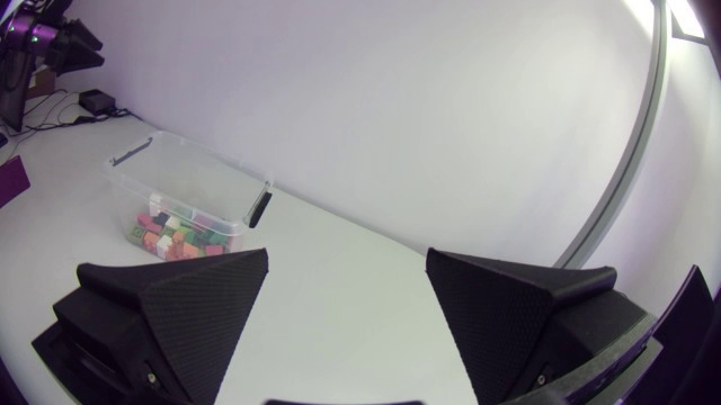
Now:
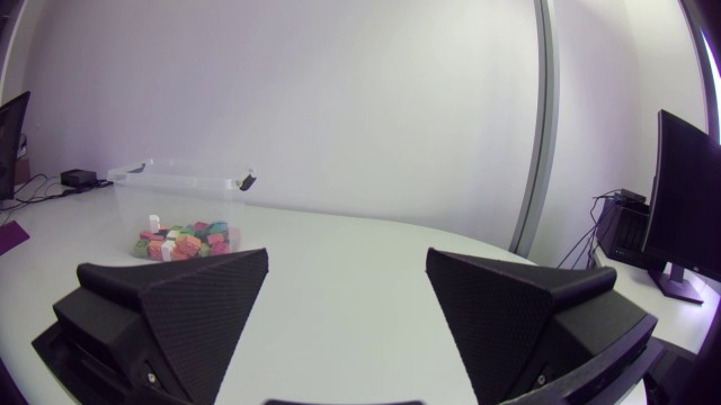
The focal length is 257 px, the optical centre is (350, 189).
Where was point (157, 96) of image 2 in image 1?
[192, 35]
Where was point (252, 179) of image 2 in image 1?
[268, 198]
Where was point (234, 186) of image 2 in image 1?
[240, 229]
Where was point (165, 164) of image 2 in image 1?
[175, 142]
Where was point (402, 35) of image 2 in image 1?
[494, 55]
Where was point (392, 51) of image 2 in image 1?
[476, 69]
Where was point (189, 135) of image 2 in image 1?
[218, 89]
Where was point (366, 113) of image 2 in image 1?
[422, 130]
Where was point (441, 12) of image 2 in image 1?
[544, 45]
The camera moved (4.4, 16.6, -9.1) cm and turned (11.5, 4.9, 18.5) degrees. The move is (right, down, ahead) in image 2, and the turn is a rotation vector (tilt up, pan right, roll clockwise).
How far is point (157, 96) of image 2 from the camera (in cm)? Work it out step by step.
In image 1: (192, 35)
Lens distortion: too large to triangulate
Depth by eye ≈ 70.8 cm
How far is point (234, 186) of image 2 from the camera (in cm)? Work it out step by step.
In image 1: (240, 229)
Lens distortion: too large to triangulate
Depth by eye ≈ 37.6 cm
